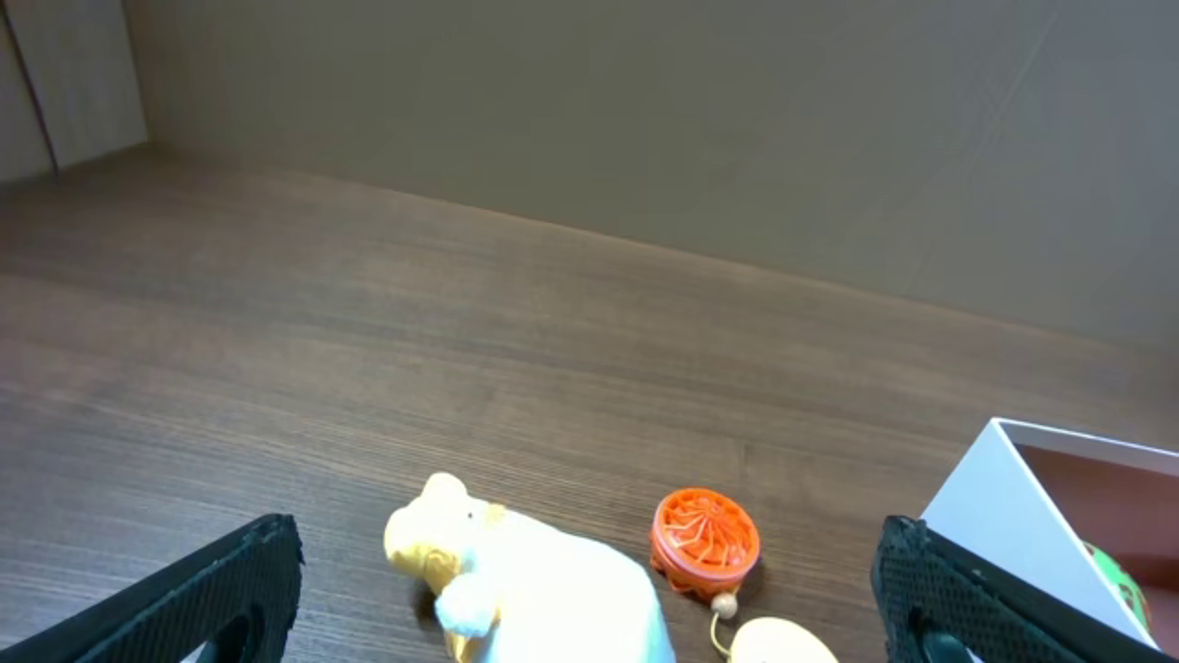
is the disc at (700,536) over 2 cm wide yes
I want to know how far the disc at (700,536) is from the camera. The camera is 28.7 cm from the disc at (700,536).
